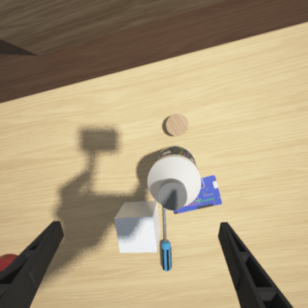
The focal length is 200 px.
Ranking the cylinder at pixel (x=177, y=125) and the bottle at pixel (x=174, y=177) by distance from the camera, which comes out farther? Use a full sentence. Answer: Measured from the camera, the farther of the cylinder at pixel (x=177, y=125) and the bottle at pixel (x=174, y=177) is the cylinder.
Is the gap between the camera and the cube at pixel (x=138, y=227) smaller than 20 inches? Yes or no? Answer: Yes.
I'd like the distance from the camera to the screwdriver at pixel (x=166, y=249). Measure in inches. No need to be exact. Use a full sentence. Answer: The picture puts the screwdriver at pixel (x=166, y=249) at a depth of 14 inches.
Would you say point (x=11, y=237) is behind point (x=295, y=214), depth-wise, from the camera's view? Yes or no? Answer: Yes.
